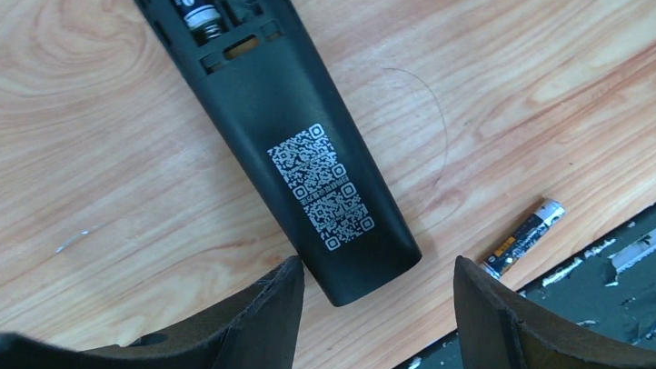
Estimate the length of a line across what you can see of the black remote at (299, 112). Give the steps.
Real size ≈ 3.8 cm
Edge pixels: (235, 155), (336, 89)
Size in pixels = √((336 − 235)² + (155 − 89)²) = 121 px
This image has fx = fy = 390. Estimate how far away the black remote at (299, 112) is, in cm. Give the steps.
Depth = focal length × real size / size in pixels = 390 × 3.8 / 121 = 12.2 cm
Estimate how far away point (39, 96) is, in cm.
11.8
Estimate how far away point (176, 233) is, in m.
0.139
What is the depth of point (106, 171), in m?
0.128
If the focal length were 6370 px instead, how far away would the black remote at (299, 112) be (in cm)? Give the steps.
Depth = focal length × real size / size in pixels = 6370 × 3.8 / 121 = 200.0 cm
